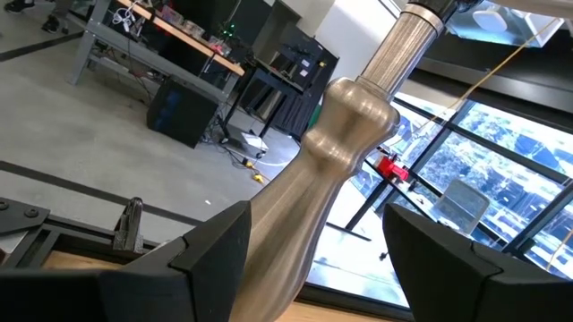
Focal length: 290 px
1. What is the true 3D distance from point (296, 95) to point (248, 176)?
1.11 meters
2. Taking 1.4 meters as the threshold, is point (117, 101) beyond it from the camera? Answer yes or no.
Yes
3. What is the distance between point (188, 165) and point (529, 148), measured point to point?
3.65 meters
